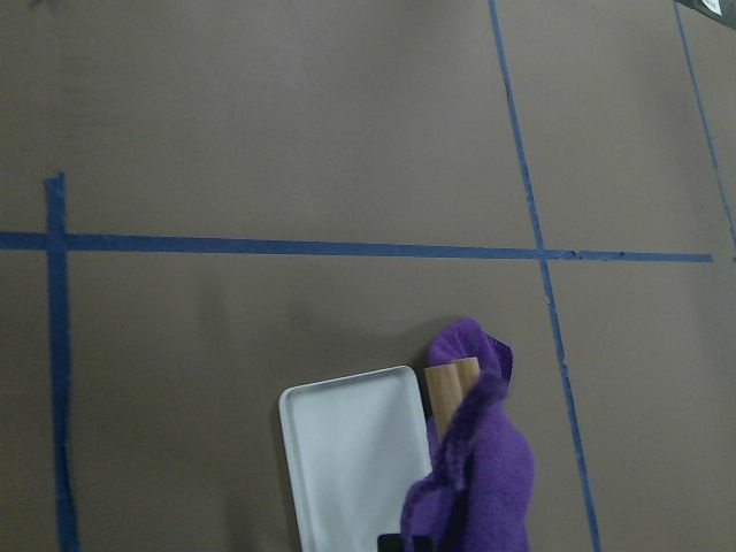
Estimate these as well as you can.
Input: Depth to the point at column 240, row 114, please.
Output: Approx. 14.9 inches.
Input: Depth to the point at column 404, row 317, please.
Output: Approx. 16.2 inches.
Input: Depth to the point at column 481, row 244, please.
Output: Approx. 18.6 inches.
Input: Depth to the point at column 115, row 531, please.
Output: Approx. 11.1 inches.
